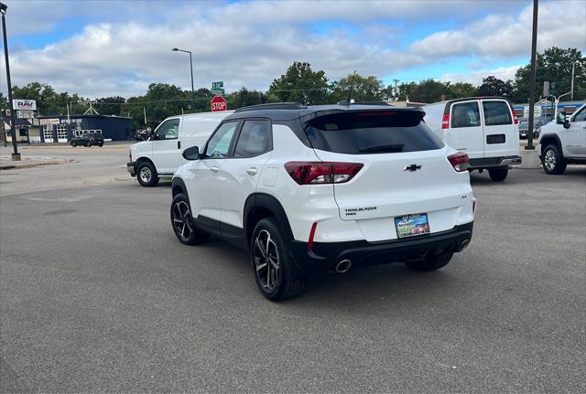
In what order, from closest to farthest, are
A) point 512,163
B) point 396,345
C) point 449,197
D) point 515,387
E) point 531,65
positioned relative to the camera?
point 515,387 < point 396,345 < point 449,197 < point 512,163 < point 531,65

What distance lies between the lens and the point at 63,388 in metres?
3.34

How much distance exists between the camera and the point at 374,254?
13.8ft

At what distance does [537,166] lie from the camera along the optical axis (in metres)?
16.5

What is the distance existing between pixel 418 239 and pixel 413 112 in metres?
1.24

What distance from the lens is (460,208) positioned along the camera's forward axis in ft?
15.4

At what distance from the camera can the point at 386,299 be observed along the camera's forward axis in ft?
15.8

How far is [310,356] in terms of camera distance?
369 centimetres

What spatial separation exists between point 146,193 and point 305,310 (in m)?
10.1

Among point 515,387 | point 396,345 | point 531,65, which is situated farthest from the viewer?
point 531,65

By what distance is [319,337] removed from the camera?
13.1ft

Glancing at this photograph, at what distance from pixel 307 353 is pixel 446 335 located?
1.11 metres

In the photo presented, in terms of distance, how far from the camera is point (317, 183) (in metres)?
4.20

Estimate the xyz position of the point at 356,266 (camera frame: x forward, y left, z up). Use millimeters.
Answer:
(4285, -538, -588)

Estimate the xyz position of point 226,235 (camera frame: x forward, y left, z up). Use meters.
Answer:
(5.73, 0.75, -0.44)

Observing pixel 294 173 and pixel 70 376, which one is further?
pixel 294 173

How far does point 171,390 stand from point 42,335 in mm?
1601

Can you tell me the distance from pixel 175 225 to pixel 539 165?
44.3ft

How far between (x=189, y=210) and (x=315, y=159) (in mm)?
3025

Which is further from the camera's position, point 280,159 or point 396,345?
point 280,159

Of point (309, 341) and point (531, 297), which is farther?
point (531, 297)

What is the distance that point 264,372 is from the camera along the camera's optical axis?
3.47m

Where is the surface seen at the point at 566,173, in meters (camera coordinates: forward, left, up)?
(14.46, -7.80, 0.68)
